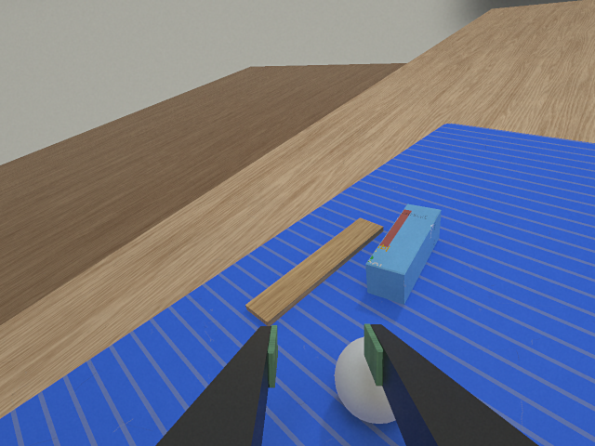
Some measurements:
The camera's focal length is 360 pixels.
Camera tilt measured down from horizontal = 34°
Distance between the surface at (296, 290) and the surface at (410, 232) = 9.1 cm
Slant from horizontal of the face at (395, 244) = 0°
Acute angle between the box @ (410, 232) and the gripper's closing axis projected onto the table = 56°
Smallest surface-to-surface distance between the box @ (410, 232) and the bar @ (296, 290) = 1.8 cm
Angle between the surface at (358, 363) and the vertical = 65°
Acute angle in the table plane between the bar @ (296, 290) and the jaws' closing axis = 43°
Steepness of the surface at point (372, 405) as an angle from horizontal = 68°
